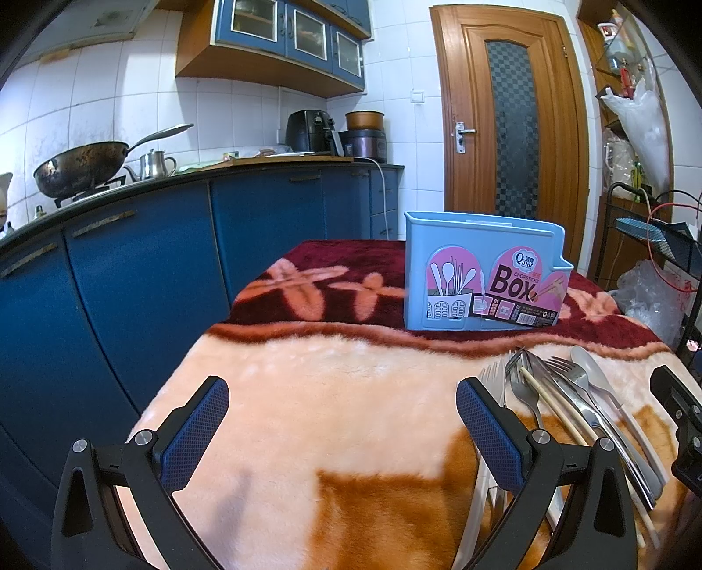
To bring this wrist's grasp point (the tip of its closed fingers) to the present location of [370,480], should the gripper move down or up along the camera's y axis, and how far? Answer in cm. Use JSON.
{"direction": "down", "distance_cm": 6.2}

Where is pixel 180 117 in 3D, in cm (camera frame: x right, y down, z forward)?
(-69.1, -76.8, 78.8)

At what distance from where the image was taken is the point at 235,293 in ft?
2.378

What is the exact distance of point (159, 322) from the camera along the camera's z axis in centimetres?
53.3

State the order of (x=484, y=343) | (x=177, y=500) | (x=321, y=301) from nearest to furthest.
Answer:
(x=177, y=500) < (x=484, y=343) < (x=321, y=301)

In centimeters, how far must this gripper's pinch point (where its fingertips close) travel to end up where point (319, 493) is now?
7.0

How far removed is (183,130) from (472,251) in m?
0.831

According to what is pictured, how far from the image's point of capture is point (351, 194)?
3.656 ft

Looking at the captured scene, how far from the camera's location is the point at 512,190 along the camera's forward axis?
3.805ft

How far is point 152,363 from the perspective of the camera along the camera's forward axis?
1.730 ft

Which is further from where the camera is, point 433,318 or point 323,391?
point 433,318

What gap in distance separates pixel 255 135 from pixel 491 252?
1359 millimetres

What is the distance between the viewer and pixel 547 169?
100.7 centimetres

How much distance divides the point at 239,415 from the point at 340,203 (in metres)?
1.015

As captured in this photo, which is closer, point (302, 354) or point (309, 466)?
point (309, 466)

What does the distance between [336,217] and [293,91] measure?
3.141 feet

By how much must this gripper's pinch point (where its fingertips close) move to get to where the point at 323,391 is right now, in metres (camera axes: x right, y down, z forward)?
(-0.016, 0.030, 0.055)

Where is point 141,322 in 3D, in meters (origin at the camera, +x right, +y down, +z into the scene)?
(-0.466, 0.051, 0.489)

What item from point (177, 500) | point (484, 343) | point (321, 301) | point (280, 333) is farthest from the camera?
point (321, 301)

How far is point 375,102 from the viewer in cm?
135.9

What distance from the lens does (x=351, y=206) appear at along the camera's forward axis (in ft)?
3.730

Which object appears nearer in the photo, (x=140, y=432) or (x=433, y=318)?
(x=140, y=432)

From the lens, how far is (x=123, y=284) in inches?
17.16

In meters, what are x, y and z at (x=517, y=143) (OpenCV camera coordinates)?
(0.905, -0.823, 1.029)

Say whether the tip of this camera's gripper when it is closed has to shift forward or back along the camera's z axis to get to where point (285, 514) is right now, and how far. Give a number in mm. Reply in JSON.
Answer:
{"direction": "back", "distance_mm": 27}

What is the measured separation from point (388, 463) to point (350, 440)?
0.027 m

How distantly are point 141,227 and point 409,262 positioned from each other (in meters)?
0.547
